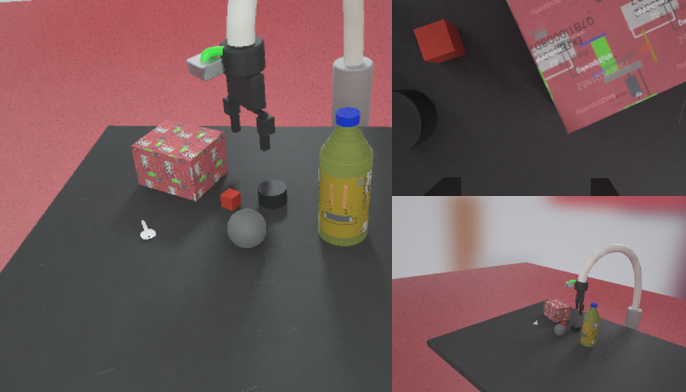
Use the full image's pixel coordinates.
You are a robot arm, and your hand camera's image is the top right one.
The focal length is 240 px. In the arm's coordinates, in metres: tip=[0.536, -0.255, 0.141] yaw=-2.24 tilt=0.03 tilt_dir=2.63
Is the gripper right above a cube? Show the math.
Cube: pixel (439, 41)
Going straight down, the gripper lands at: (531, 155)
Offset right in the picture ≈ -0.063 m
Offset up in the picture ≈ 0.091 m
Picture right, in the arm's axes = (cos(yaw), sin(yaw)) = (cos(-2.24), sin(-2.24)) = (-0.620, -0.784)
Picture up, in the arm's axes = (-sin(yaw), cos(yaw)) = (0.784, -0.620)
Move = offset right · picture right + offset up · picture up = -0.063 · (-0.620, -0.784) + 0.091 · (0.784, -0.620) = (0.110, -0.007) m
Target = tip + move = (0.536, -0.255) + (0.110, -0.007) = (0.646, -0.262) m
Length of the move = √(0.110² + (-0.007)²) = 0.110 m
Lined up (within 0.02 m)? 0.110 ≥ 0.02, so no
